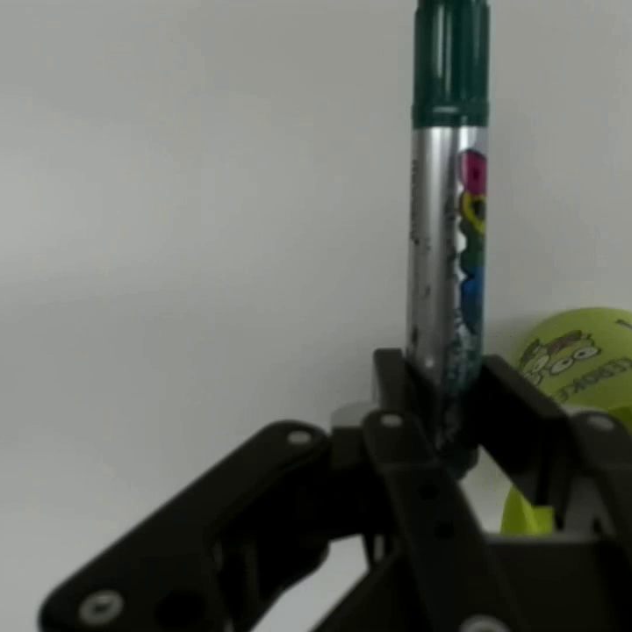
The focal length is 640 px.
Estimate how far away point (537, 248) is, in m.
0.306
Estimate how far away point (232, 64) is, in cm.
30.0
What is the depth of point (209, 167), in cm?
32.1
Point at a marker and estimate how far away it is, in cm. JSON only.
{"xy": [442, 165], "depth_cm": 14.6}
